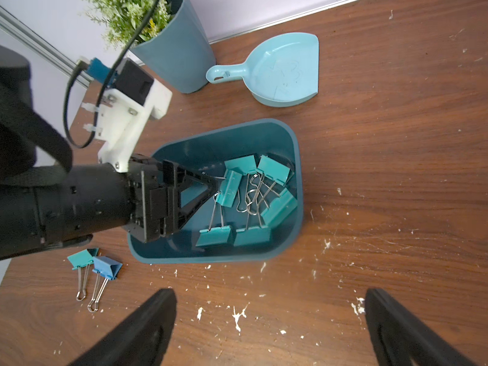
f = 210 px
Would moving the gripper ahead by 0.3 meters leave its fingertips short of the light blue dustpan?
yes

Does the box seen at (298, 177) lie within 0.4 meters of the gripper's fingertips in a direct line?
yes

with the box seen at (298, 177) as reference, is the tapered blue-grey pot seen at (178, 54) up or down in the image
up

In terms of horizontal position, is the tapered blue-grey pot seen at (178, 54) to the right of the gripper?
no

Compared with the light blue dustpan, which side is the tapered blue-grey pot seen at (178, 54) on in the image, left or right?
left

